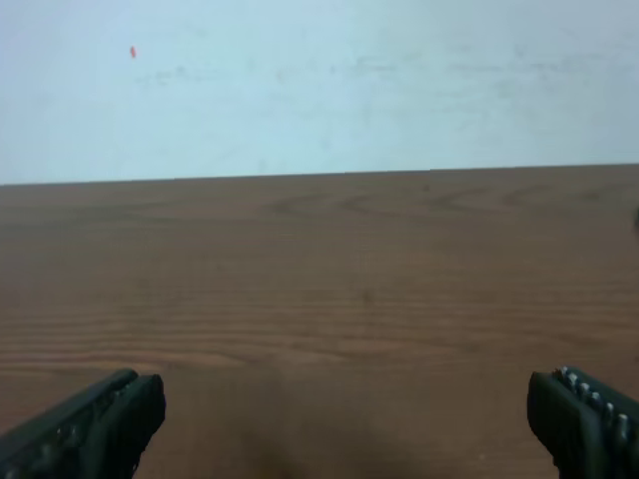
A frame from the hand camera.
Given the spot at pixel x=292, y=411 and the spot at pixel x=23, y=323, return the one closer to the camera.

The spot at pixel x=292, y=411

What is the direct line distance between the spot at pixel x=273, y=69 and the spot at pixel x=213, y=358? A rough figure will do.

Roughly 379 mm

Camera-to-spot at pixel x=273, y=69 range? A rough figure will do.

Roughly 552 mm

Looking at this photo, would you say the spot at pixel x=59, y=236 is nearer to the camera than the spot at pixel x=213, y=358? (yes/no)

No

camera to the spot at pixel x=611, y=180 distance pls
A rough figure will do.

Roughly 558 mm

What depth would a depth sensor at the camera report for the spot at pixel x=424, y=192? A rough figure will do.

Roughly 550 mm

